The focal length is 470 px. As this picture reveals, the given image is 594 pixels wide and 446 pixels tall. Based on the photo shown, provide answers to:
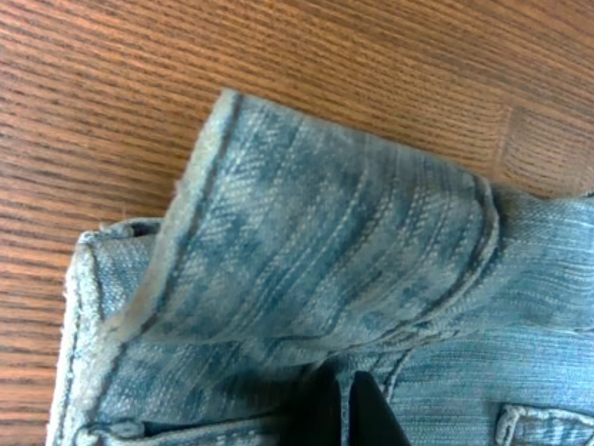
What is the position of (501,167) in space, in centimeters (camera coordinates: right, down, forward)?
(6.2, -1.7, 13.3)

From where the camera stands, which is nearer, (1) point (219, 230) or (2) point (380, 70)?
(1) point (219, 230)

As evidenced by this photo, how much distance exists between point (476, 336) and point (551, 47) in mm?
90

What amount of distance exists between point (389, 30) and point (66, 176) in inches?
3.20

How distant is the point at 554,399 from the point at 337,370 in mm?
79

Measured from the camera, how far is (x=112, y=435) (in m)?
0.093

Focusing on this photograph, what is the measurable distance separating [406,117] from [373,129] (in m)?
0.010

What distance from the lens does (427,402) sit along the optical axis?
4.81 inches

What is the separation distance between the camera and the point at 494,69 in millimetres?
128

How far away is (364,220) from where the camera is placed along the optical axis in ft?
0.277

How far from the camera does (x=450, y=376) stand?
12.3 cm

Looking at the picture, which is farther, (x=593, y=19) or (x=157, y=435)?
(x=593, y=19)

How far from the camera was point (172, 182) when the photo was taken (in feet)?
0.340

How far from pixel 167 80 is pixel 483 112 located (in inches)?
3.34

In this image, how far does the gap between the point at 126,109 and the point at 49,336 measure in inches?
1.92

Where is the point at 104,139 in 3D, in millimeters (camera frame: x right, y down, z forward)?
(-38, -17, 98)

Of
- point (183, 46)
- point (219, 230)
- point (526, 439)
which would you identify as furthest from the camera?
point (526, 439)

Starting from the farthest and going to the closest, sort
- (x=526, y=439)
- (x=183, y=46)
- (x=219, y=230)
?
(x=526, y=439)
(x=183, y=46)
(x=219, y=230)

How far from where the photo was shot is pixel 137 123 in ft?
0.328

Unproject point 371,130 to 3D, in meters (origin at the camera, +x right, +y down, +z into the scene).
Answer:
(0.019, -0.024, 0.118)

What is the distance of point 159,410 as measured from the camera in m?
0.095

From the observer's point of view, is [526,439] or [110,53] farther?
[526,439]

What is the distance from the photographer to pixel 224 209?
0.080 m
